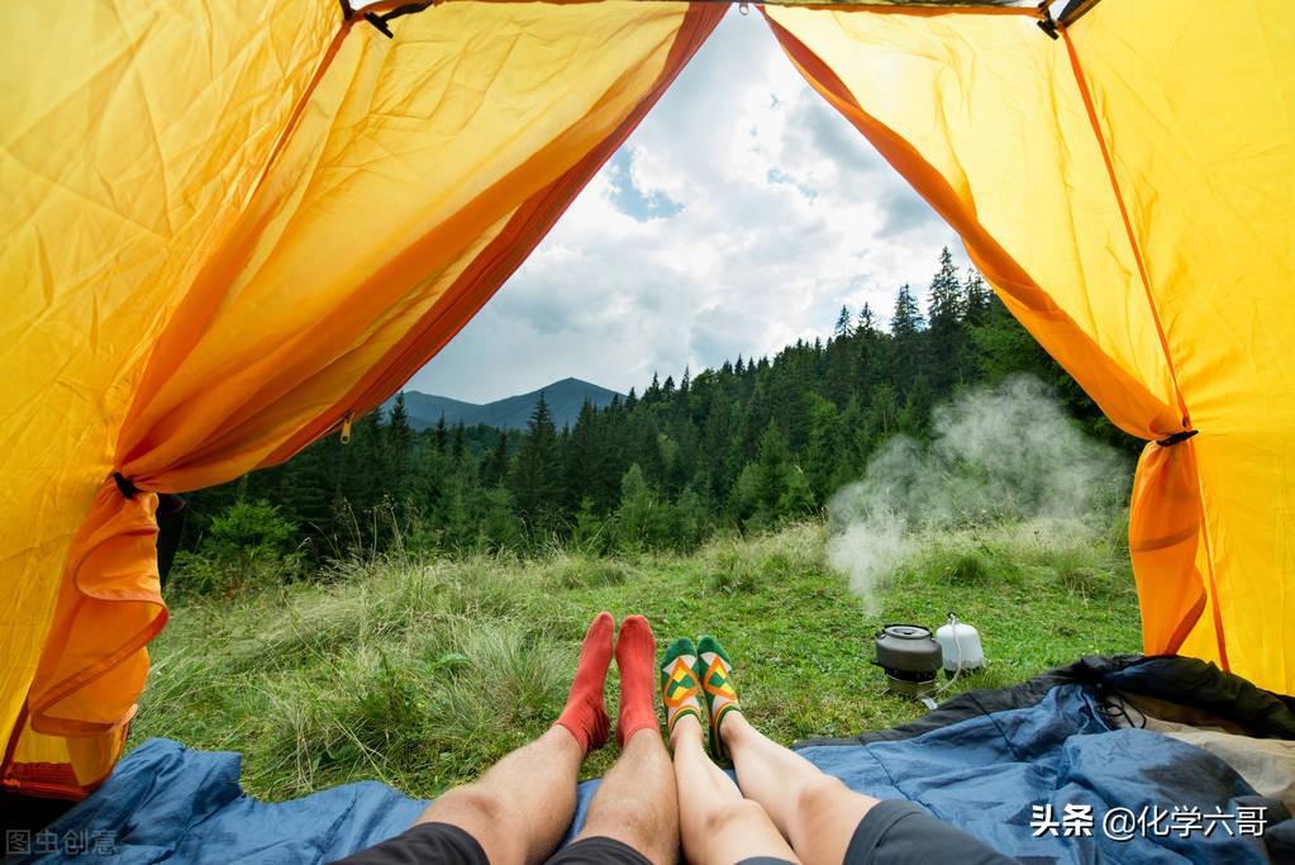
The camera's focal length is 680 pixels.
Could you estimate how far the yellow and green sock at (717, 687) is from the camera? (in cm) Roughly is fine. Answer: approximately 110 cm
